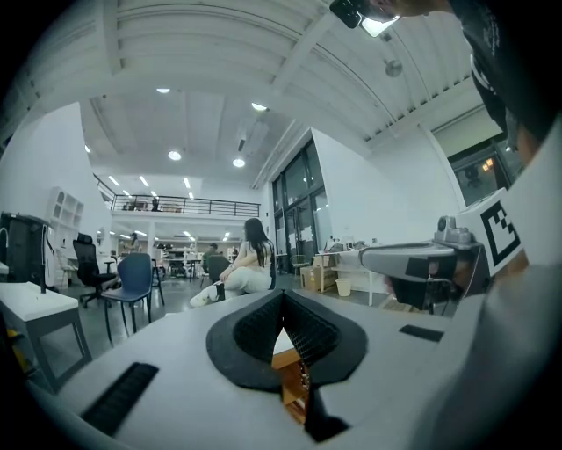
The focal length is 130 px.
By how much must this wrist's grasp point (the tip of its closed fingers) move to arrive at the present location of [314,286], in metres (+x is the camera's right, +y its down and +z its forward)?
(0.573, 1.068, 2.117)

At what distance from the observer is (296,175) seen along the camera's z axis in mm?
4877

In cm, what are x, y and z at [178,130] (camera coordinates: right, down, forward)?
(-386.9, -349.0, 356.0)

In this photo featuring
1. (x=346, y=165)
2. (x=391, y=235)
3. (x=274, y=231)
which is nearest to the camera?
(x=391, y=235)

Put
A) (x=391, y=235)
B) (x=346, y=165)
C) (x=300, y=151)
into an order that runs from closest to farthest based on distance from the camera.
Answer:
1. (x=391, y=235)
2. (x=346, y=165)
3. (x=300, y=151)

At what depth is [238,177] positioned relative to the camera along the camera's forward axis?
630.5 cm

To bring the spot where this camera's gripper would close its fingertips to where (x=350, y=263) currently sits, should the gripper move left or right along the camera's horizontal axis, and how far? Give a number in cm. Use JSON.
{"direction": "right", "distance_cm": 120.9}

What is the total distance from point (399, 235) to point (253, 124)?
5.12 metres

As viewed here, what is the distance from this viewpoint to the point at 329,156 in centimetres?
298.5

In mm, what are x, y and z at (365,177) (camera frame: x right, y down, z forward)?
(1594, -902, 2223)

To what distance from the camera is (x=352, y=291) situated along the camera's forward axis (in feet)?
6.52

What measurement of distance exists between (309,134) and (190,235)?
651.2 cm

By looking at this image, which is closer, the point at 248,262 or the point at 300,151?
the point at 248,262

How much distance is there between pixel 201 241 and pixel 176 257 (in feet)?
4.49

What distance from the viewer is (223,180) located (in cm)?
606.0

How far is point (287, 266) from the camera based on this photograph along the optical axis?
4935 mm

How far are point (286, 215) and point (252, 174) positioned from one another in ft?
9.83

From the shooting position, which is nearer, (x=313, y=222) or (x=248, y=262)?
(x=248, y=262)

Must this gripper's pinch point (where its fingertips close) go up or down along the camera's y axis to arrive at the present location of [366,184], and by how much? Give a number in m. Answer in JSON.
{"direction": "up", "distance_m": 0.813}

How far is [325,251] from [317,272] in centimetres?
41.9

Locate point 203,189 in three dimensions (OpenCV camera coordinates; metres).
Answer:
(-3.783, -1.656, 5.671)

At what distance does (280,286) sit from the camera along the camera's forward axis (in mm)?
3105

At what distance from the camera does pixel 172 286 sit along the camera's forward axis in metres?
2.65

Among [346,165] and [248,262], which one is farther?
[346,165]

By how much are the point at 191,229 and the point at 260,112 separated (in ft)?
17.92

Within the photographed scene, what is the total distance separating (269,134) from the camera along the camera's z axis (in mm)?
4473

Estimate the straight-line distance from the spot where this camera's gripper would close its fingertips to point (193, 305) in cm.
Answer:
114.9
